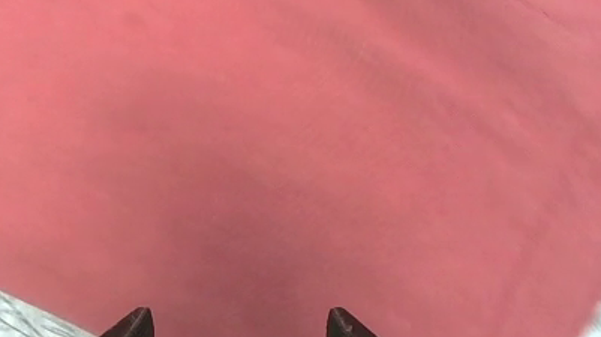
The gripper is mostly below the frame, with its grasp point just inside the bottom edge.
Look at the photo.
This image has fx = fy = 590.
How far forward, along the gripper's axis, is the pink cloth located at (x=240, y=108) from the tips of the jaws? 7.0 cm
